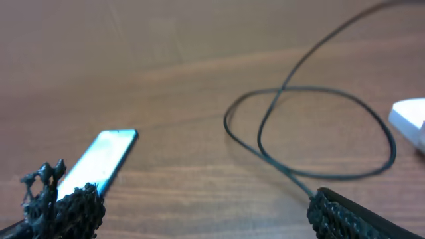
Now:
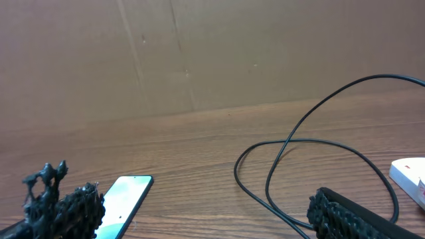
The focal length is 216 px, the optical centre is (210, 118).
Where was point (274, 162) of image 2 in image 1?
[267, 111]
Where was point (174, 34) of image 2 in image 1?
out of view
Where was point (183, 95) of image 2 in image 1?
[168, 46]
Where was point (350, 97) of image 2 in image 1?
[350, 44]
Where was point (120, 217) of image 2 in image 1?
[104, 172]
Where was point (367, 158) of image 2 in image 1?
[366, 103]
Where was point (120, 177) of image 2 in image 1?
[102, 132]
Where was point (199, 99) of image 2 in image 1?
[186, 50]
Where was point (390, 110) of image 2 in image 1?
[391, 55]
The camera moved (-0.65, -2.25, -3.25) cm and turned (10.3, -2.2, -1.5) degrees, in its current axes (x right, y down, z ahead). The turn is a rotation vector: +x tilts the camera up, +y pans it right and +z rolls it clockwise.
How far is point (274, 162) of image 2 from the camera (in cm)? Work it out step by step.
Same point in image 1: (267, 111)
Lens distortion: small
Corrected for the turn = (267, 111) rotated by (-10.3, 2.2, 1.5) degrees = (276, 152)
Disparity in y = 152 - 162 = -10 px
Pixels from centre = 152 - 118 = 34 px
Depth = (focal length * move down - pixels from centre * move ahead) / disparity = (216 * (-2.25) - 34 * (-3.25)) / (-10) = (-486 - (-110.5)) / (-10) = -375.5 / (-10) = 37.5 cm
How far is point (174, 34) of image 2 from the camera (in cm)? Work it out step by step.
Same point in image 1: out of view, so can't triangulate
Depth by eye: about 57.3 cm
